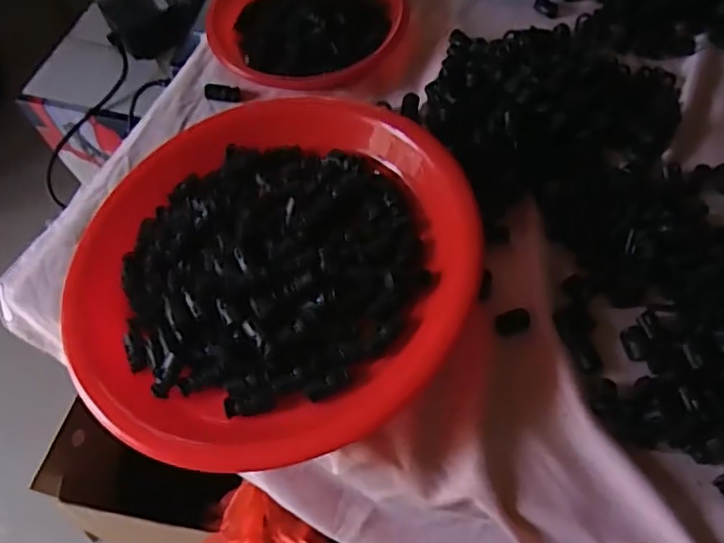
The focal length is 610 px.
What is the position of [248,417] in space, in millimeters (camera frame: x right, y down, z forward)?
(-64, 83, 349)

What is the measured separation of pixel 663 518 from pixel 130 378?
30.6 cm

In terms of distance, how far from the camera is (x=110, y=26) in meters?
0.73

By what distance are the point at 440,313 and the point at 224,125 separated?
0.22 metres

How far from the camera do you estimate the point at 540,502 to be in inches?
12.92

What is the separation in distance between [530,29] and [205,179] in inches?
11.22

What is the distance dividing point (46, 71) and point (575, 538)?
0.72 metres

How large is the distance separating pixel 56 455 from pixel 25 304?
0.35 metres

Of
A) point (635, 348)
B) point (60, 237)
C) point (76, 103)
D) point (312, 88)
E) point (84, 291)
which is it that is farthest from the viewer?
point (76, 103)

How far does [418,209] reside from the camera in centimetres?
39.7

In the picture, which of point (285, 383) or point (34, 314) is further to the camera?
point (34, 314)

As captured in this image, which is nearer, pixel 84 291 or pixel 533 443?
pixel 533 443

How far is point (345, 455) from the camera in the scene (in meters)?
0.36

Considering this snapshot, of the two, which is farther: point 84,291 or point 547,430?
point 84,291

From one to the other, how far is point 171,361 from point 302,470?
0.11 m

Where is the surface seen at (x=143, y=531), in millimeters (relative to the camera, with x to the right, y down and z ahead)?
(-259, 308, 738)

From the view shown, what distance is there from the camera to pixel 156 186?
433 millimetres

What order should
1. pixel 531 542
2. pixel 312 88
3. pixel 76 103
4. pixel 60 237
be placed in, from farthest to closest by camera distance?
1. pixel 76 103
2. pixel 312 88
3. pixel 60 237
4. pixel 531 542

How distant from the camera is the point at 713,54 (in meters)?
0.46

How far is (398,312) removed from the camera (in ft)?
1.18

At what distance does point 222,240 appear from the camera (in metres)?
0.40

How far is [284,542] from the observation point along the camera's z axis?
573 millimetres

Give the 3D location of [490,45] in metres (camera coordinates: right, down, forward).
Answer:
(0.099, -0.174, 0.468)
